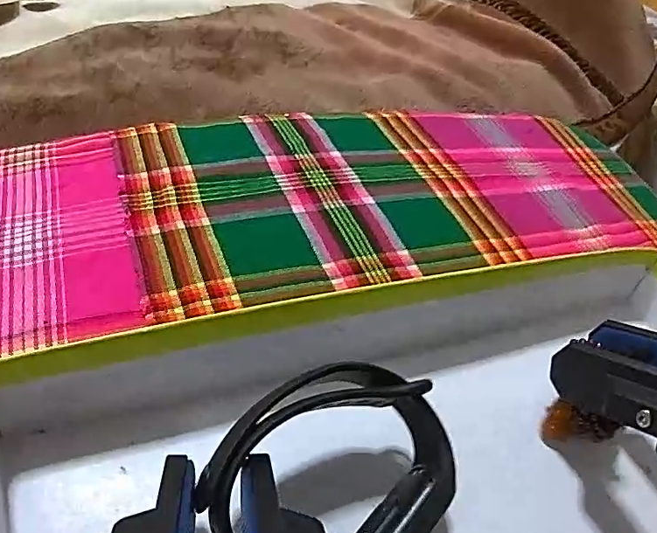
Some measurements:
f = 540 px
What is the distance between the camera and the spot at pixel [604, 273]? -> ~21cm.
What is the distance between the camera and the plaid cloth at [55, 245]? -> ~19cm.
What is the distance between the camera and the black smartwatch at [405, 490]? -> ~13cm.
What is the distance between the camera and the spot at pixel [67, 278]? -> ~18cm.
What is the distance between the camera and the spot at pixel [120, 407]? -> ~14cm.
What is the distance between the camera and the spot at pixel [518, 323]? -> ~20cm.
